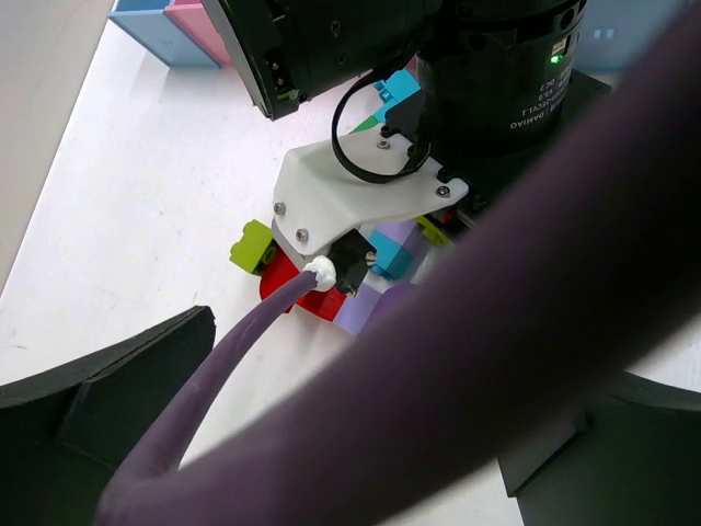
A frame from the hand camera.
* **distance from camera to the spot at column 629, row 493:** 7 cm
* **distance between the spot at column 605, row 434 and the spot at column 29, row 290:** 55 cm
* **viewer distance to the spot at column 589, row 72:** 29 cm
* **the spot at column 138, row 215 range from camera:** 42 cm
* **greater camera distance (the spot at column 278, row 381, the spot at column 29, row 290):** The spot at column 29, row 290
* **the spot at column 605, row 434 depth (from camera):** 7 cm
